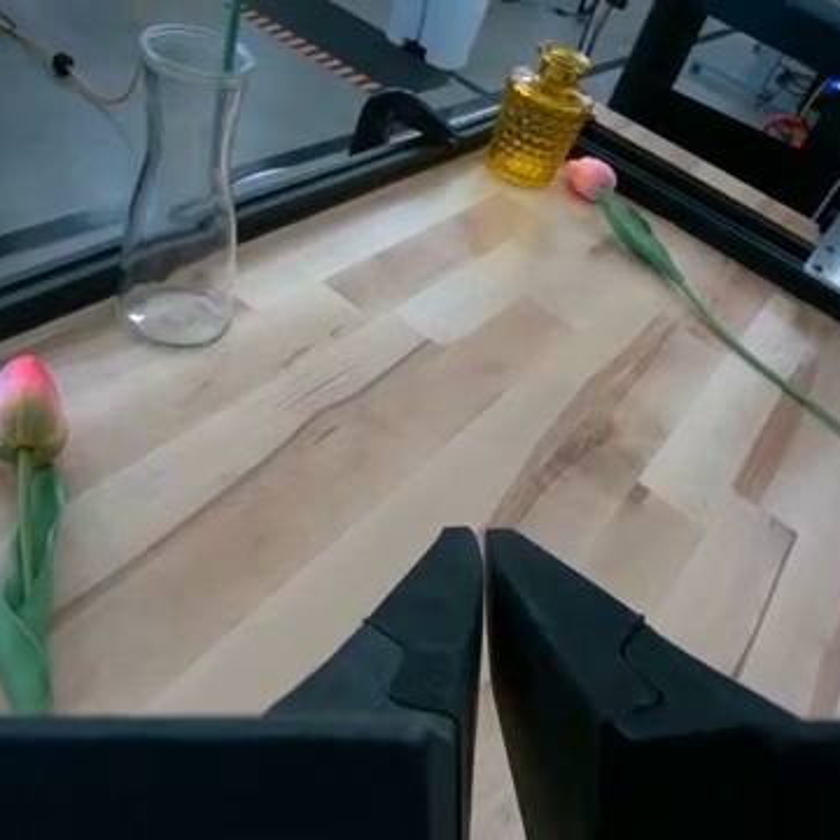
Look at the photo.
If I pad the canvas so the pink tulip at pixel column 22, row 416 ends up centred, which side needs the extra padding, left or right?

left

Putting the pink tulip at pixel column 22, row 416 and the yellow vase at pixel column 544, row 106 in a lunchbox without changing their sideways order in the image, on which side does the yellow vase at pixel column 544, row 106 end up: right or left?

right

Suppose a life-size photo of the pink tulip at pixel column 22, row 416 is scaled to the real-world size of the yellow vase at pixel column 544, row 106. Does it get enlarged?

yes

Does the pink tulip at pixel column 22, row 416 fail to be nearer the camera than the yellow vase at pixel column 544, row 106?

no

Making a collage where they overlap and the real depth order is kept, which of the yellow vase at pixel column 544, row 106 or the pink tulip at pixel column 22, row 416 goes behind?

the yellow vase

